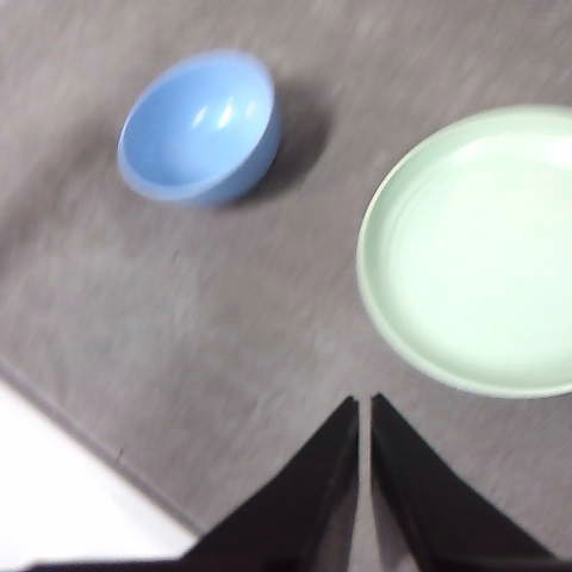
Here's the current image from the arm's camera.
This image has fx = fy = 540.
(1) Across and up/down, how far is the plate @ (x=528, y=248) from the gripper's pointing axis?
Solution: 10.9 centimetres right; 3.4 centimetres down
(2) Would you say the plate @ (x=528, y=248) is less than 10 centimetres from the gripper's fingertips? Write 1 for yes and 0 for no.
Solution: 0
